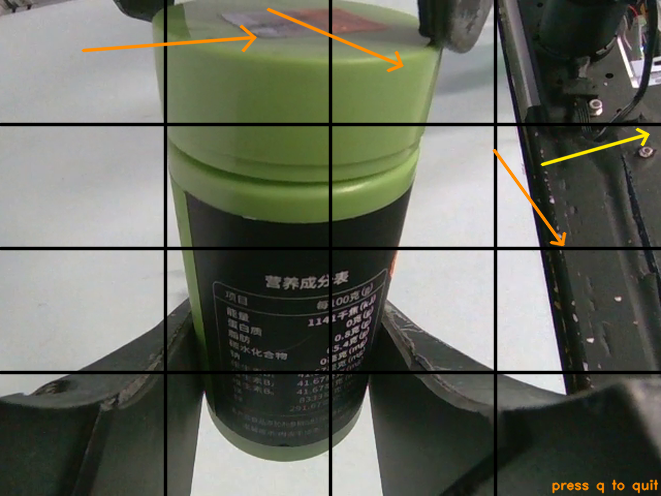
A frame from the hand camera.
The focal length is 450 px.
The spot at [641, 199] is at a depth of 366 mm.
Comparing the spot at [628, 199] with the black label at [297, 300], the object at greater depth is the spot at [628, 199].
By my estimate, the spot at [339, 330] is 94 mm from the camera.
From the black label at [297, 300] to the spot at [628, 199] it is 376 mm.
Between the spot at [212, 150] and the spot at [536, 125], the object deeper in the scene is the spot at [536, 125].
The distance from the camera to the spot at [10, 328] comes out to 421 mm.
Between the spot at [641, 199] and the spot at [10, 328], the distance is 581 mm.
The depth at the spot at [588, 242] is 362 mm.
